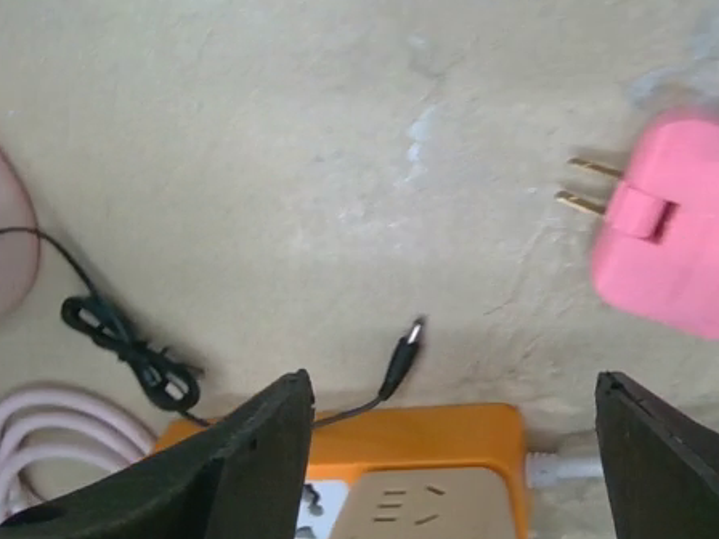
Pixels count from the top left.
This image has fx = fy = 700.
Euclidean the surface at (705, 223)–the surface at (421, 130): 93 millimeters.
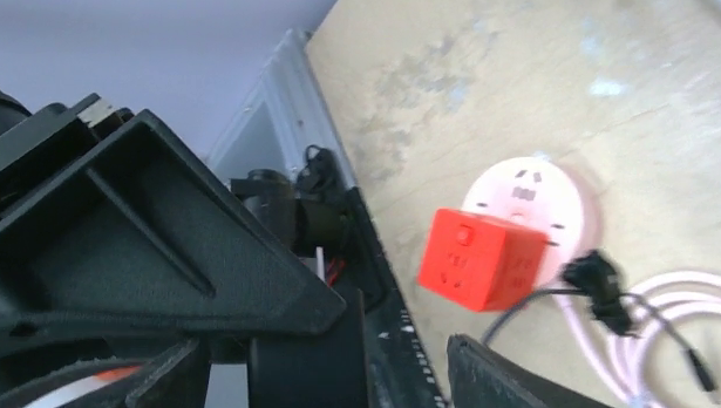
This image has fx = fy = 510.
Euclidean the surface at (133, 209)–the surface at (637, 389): 329 millimeters.
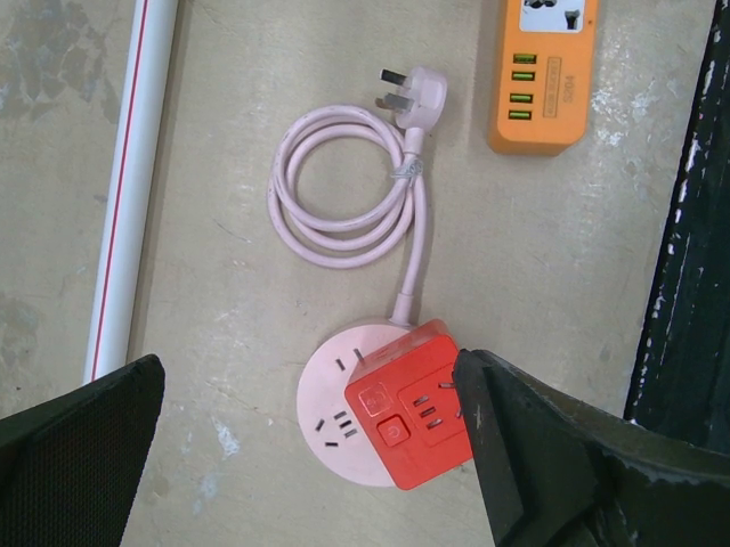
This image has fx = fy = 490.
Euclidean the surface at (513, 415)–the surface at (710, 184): 263 millimeters.
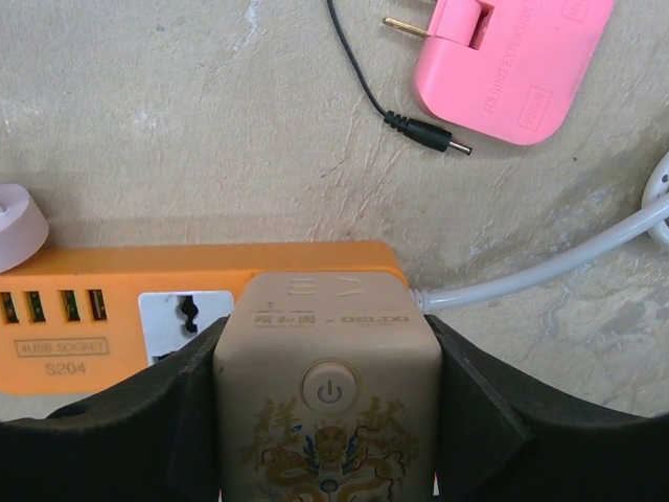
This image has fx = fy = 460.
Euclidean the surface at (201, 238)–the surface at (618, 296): 189 millimeters.
